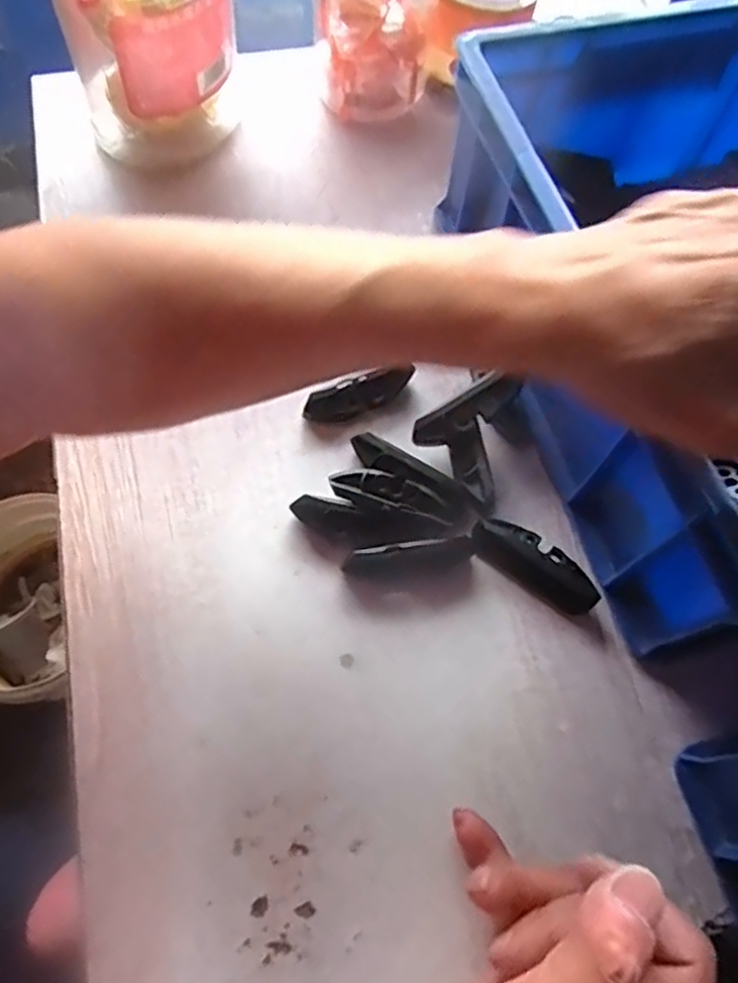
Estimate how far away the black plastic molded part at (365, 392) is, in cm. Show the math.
Endpoints: (303, 417), (414, 373)
Physical size ≈ 7.1 cm
Size in pixels = √((414 - 303)² + (417 - 373)²) = 119 px
Focal length ≈ 680 px
Depth = focal length · physical size / size in pixels = 680 · 7.1 / 119 = 40.6 cm
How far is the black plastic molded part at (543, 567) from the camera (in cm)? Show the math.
Endpoints: (475, 524), (596, 605)
Physical size ≈ 7.9 cm
Size in pixels = √((596 - 475)² + (605 - 524)²) = 146 px
Depth = focal length · physical size / size in pixels = 680 · 7.9 / 146 = 36.8 cm
